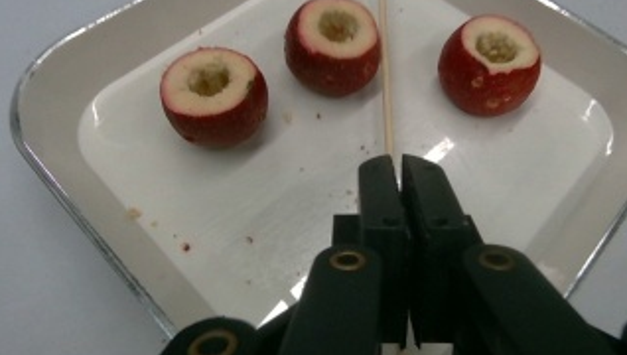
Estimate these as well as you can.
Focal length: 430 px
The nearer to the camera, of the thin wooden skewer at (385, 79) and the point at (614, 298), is the point at (614, 298).
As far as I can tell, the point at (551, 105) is 137 millimetres from the camera.
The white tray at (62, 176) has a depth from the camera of 117 millimetres.
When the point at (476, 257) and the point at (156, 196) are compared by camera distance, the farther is the point at (156, 196).
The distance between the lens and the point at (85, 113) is 140 millimetres.
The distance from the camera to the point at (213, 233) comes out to 121 millimetres.
